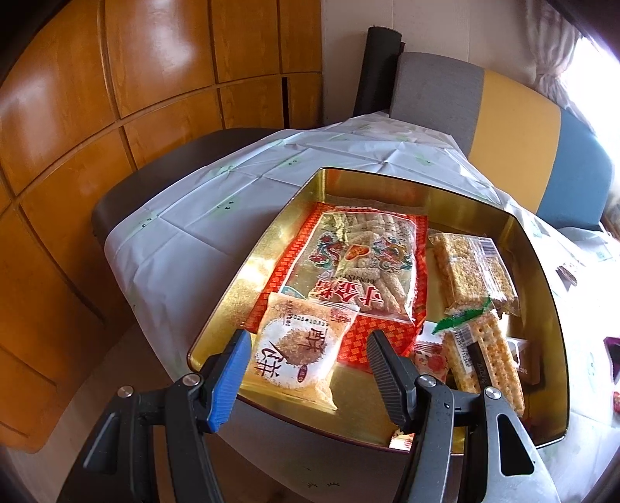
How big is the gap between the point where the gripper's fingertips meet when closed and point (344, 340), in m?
0.05

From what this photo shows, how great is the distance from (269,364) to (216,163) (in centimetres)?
44.2

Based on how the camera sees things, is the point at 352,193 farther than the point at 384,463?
Yes

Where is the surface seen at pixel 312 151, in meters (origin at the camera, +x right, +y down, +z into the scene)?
(0.011, -0.241, 0.444)

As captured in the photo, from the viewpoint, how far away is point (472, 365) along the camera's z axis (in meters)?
0.12

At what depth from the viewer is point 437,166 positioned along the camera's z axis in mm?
408

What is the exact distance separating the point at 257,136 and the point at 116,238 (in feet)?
1.46

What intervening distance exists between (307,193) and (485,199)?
33.0 cm

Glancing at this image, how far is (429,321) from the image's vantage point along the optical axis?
0.17 metres

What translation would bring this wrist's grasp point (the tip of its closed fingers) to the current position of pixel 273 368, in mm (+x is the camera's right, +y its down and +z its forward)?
(-21, 28, 12)

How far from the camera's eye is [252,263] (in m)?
0.18

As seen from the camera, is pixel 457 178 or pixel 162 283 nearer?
pixel 162 283

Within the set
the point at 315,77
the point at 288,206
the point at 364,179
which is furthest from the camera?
the point at 315,77

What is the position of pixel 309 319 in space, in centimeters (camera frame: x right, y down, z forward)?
(0.2, 3.6, 17.1)

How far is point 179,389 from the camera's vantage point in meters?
0.07

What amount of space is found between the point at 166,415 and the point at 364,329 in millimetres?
150

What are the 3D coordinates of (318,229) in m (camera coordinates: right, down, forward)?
(0.012, -0.045, 0.262)

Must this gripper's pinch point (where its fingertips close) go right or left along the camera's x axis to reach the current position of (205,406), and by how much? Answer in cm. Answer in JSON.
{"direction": "left", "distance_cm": 3.3}

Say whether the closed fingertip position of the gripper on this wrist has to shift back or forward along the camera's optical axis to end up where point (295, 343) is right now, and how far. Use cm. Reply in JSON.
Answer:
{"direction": "forward", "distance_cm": 2.4}

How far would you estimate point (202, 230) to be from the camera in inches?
11.13

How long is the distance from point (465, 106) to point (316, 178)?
868 mm

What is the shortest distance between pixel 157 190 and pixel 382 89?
3.296 ft

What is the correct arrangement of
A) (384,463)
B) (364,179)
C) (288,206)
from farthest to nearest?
(364,179) → (288,206) → (384,463)

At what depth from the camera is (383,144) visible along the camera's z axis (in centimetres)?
45.6

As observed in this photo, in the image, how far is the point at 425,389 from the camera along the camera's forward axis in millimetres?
67

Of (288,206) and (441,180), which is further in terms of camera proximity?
(441,180)

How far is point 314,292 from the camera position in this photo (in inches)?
8.00
